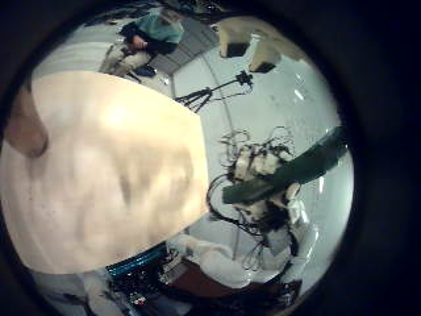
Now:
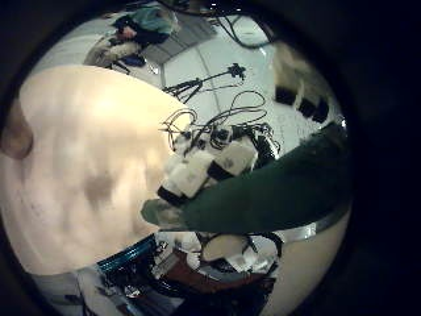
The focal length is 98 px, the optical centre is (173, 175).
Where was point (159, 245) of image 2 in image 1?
[170, 253]
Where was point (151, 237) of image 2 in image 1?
[163, 245]
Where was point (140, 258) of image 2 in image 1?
[148, 266]
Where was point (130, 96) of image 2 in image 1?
[147, 106]
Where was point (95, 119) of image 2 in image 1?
[114, 126]
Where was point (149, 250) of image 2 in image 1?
[158, 258]
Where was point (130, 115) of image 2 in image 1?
[148, 124]
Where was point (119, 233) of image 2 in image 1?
[132, 239]
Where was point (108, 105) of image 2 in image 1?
[127, 114]
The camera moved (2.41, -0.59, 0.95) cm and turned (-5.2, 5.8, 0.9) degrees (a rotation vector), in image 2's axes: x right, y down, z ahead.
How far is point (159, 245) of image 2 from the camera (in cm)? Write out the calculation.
Same point in image 1: (170, 253)
Lens distortion: too large to triangulate
Depth: about 49.7 cm
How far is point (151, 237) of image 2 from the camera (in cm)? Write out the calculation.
Same point in image 1: (163, 245)
Lens distortion: too large to triangulate
Depth: about 47.7 cm
